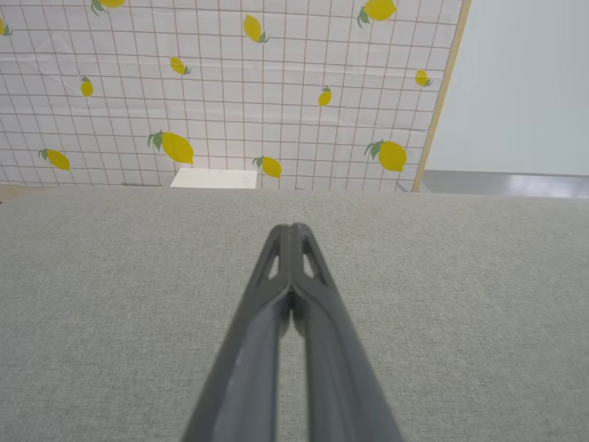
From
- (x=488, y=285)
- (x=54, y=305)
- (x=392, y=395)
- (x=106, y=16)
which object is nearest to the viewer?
(x=392, y=395)

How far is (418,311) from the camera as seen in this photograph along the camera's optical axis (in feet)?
0.883

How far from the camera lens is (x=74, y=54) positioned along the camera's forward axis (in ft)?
2.439

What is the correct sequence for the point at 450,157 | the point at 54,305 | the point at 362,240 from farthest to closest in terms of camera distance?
the point at 450,157 → the point at 362,240 → the point at 54,305

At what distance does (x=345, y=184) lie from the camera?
3.186ft

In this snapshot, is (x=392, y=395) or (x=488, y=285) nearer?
(x=392, y=395)

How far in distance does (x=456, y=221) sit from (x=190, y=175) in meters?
0.714

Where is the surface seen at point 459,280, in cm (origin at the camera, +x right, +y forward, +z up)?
(14.4, 30.2, -5.2)

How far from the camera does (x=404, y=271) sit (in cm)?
30.6

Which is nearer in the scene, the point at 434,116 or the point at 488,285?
the point at 488,285

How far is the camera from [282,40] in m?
0.757

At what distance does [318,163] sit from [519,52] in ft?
2.129

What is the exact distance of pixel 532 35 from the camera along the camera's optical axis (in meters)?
0.918

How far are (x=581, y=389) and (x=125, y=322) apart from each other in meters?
0.320

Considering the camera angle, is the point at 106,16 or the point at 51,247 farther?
the point at 106,16

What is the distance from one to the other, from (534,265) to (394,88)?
0.631 meters

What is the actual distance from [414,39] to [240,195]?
631 mm

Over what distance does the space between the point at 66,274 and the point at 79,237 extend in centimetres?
5.9

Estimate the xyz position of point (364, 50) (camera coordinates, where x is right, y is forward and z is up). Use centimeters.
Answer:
(16.5, 78.1, 40.1)

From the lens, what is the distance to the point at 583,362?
242mm

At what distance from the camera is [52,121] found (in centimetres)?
83.6

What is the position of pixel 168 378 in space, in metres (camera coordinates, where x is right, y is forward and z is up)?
(-0.082, 0.214, -0.102)

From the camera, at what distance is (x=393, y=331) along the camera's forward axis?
252mm
